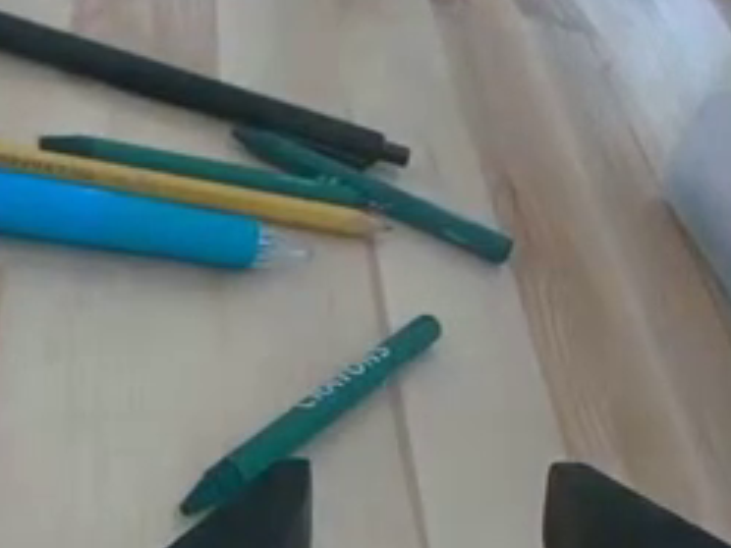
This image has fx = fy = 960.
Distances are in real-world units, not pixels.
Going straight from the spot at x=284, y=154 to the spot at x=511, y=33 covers 15.5 centimeters.
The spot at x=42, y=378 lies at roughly 20.3 centimeters from the camera.
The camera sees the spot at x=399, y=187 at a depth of 29.7 centimeters.
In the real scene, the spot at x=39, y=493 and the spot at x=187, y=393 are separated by 4.2 centimeters, point to point.
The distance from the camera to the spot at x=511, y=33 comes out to 39.7 centimeters.
